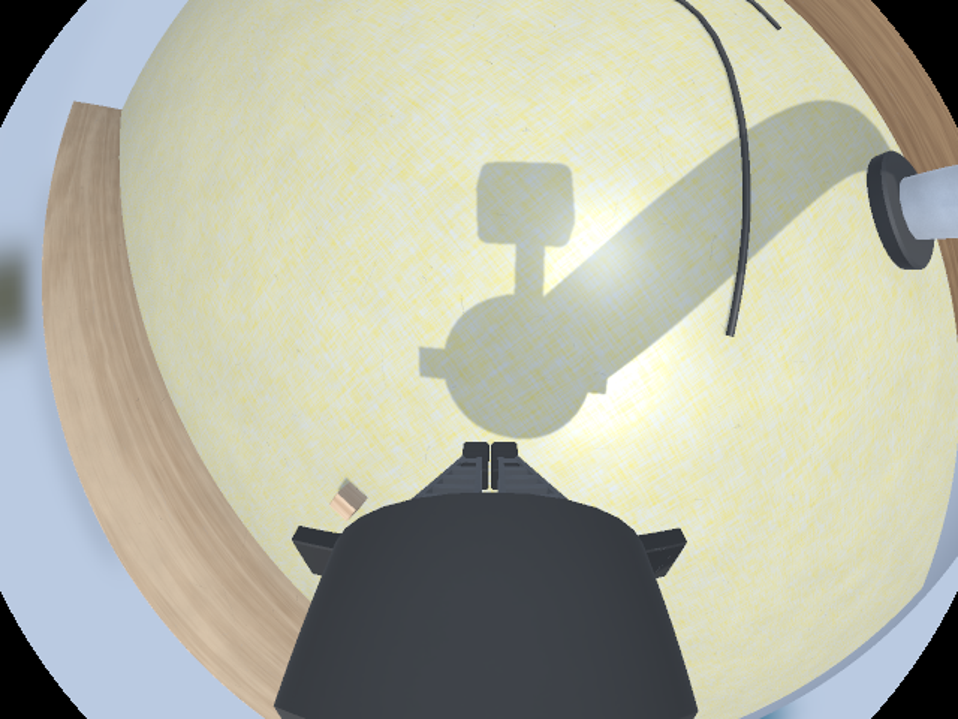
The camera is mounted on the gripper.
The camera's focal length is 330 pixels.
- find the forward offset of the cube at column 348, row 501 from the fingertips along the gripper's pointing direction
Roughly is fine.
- 6 cm
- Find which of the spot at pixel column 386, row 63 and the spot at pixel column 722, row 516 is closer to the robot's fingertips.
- the spot at pixel column 722, row 516
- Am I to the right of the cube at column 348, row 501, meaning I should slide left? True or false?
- true
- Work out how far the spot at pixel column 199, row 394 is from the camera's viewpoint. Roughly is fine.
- 27 cm
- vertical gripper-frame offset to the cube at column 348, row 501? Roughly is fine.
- 10 cm down
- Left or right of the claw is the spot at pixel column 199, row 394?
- left
